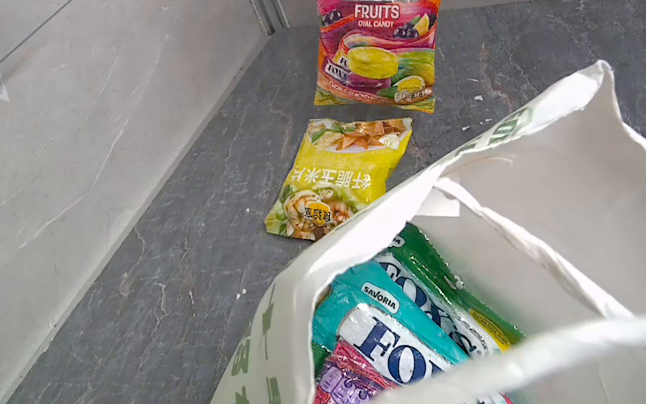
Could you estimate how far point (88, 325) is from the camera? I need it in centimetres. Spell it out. Fifty-one centimetres.
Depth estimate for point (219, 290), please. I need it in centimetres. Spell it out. Forty-eight centimetres.
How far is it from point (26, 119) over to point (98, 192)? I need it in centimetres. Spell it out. Twelve centimetres.
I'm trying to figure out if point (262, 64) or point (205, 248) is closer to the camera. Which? Point (205, 248).
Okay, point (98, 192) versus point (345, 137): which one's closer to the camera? Point (345, 137).
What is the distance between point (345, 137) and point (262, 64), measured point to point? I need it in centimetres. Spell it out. Thirty-two centimetres.
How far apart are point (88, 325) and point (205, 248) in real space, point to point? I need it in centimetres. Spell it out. Fifteen centimetres.
